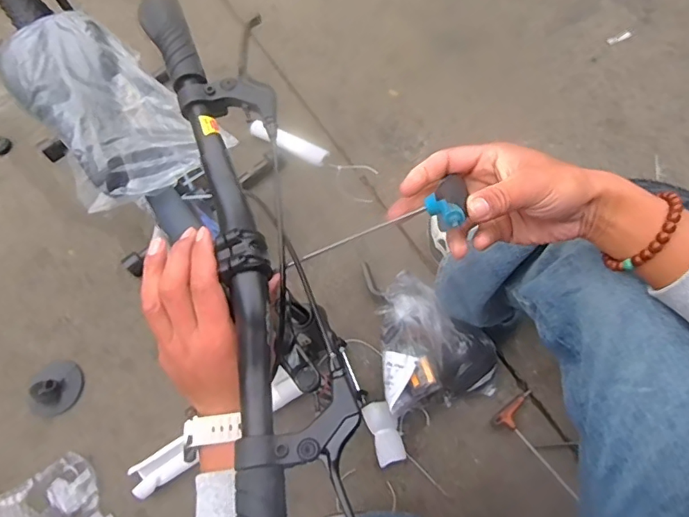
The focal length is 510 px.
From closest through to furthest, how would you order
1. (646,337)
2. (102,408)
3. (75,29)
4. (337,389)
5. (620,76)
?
(337,389) → (646,337) → (75,29) → (102,408) → (620,76)

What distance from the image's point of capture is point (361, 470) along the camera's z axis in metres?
0.88

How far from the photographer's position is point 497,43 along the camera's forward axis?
4.222 feet

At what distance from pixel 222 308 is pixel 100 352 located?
0.75 m

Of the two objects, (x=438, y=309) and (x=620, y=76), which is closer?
(x=438, y=309)

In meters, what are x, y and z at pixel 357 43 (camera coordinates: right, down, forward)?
(0.036, -0.555, 1.334)

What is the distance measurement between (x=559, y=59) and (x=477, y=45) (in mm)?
205

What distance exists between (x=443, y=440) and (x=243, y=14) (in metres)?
1.17

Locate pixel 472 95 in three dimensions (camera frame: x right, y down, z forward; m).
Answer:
(0.308, -0.392, 1.217)

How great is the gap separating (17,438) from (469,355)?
846mm

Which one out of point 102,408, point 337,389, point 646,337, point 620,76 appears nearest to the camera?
point 337,389

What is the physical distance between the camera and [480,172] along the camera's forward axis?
1.390ft

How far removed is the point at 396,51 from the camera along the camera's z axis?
1312 millimetres

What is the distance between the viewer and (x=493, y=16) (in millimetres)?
1327

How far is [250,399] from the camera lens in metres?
0.37

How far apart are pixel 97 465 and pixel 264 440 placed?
751 mm

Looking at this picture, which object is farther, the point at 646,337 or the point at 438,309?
the point at 438,309

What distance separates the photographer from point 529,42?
4.145 feet

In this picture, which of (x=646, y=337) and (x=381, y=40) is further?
(x=381, y=40)

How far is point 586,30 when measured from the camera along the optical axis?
1.24m

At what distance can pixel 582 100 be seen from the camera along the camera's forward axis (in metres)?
1.17

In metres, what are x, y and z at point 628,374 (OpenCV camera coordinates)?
(0.258, 0.106, 0.449)

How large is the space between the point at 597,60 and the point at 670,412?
3.500 feet
